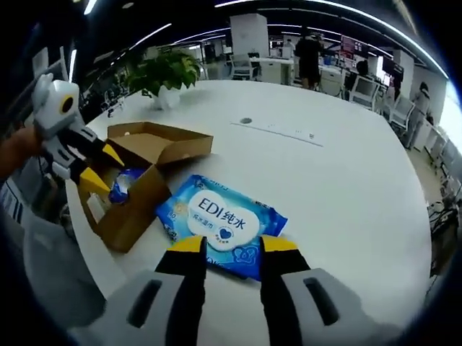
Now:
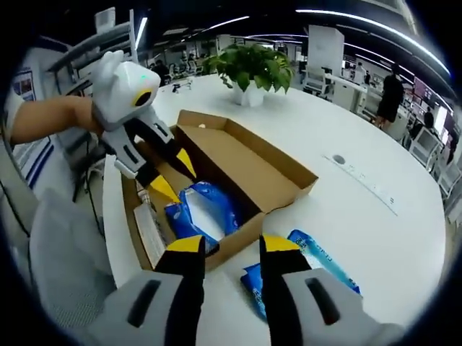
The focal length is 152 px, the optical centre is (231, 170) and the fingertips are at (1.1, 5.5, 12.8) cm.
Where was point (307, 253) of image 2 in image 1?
[205, 189]
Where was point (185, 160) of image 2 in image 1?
[111, 152]
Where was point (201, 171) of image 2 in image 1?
[130, 163]
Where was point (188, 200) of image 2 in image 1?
[118, 182]
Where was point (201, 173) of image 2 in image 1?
[130, 164]
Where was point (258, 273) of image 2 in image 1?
[165, 211]
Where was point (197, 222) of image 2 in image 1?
[123, 191]
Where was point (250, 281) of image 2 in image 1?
[161, 219]
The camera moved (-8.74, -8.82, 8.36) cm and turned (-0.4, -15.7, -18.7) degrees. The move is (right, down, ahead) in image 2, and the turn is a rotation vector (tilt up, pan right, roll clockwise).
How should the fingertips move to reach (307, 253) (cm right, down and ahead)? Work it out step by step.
Match in image 1: (205, 189)
Lens distortion: too large to triangulate
Depth ~ 16.5 cm
Right of the camera ~ 10.2 cm
Down from the camera ~ 11.3 cm
Offset = (right, down, depth) - fingertips = (10.2, 11.3, 16.5) - (1.1, 5.5, 12.8) = (9.1, 5.8, 3.7) cm
Would closing now pinch that exact spot? no
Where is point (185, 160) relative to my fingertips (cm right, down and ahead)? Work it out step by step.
Match in image 1: (111, 152)
Lens distortion: too large to triangulate
Depth ~ 21.5 cm
Right of the camera = (x - centre x) * depth / focal length = (185 - 231) * 21.5 / 152 = -6.5 cm
Down from the camera = (y - centre y) * depth / focal length = (160 - 170) * 21.5 / 152 = -1.4 cm
Offset = (right, down, depth) - fingertips = (-6.5, -1.4, 21.5) - (1.1, 5.5, 12.8) = (-7.6, -6.9, 8.7) cm
Would closing now pinch that exact spot? no
